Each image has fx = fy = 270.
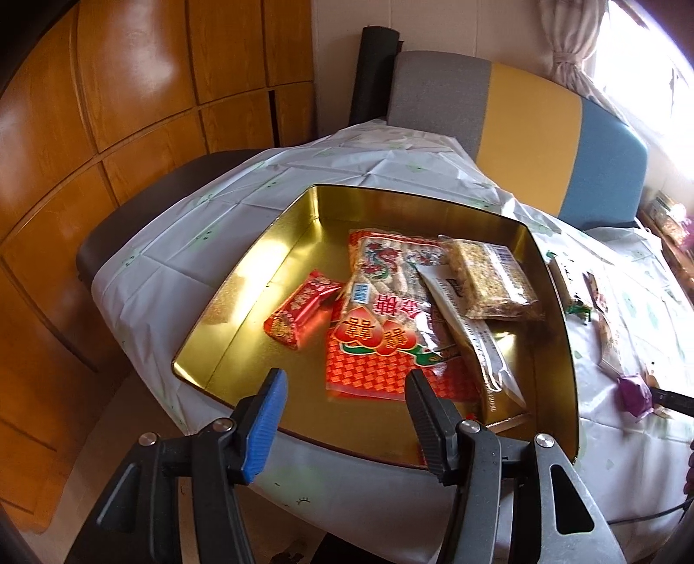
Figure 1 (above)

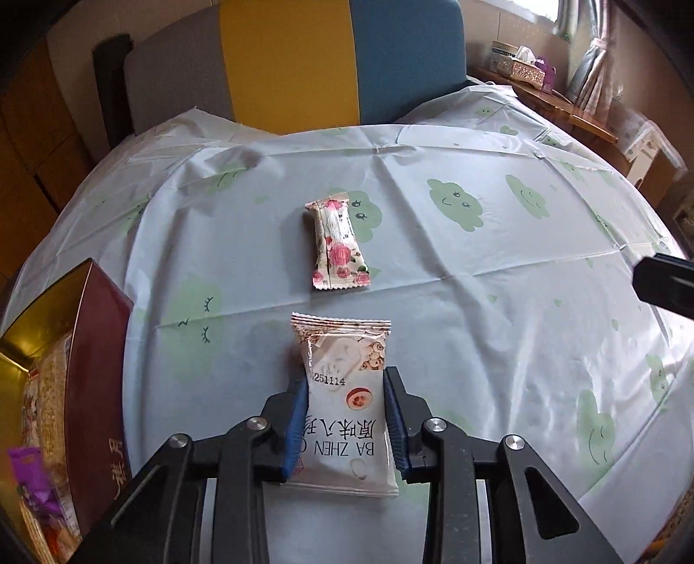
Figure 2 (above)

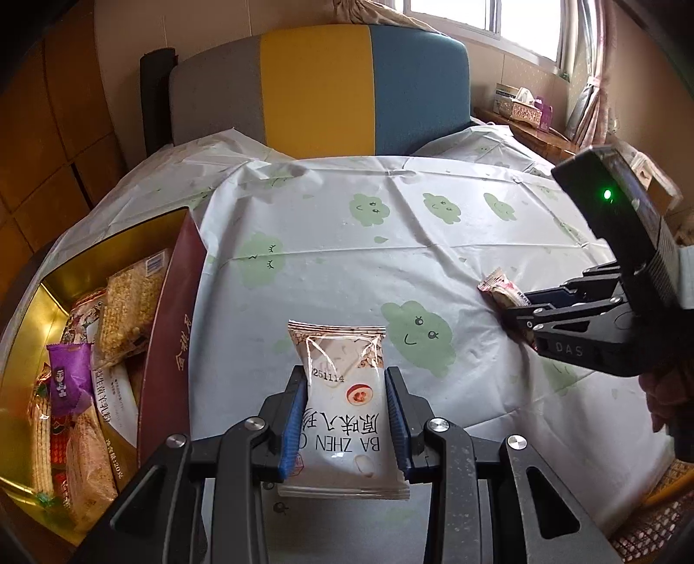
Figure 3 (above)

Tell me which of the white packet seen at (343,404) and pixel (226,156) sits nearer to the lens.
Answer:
The white packet seen at (343,404).
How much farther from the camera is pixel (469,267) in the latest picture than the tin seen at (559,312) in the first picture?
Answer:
5.9 cm.
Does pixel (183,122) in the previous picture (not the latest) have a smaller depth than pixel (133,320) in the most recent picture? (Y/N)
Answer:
N.
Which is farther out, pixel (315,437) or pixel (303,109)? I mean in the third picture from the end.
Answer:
Pixel (303,109).
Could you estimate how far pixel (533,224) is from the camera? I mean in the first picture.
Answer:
35.1 cm.
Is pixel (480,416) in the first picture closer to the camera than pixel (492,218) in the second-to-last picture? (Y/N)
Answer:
Y.
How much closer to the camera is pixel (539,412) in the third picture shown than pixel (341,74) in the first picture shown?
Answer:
85.7 cm.
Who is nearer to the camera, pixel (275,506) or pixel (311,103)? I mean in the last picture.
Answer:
Pixel (275,506).
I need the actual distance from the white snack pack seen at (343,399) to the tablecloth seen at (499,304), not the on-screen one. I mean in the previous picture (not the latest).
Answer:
11.4 cm.
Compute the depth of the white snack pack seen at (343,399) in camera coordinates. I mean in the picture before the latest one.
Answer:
10.5 cm.
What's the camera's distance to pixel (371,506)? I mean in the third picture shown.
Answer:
10.9 cm.
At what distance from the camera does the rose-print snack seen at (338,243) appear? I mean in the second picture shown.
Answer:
15.7 cm.
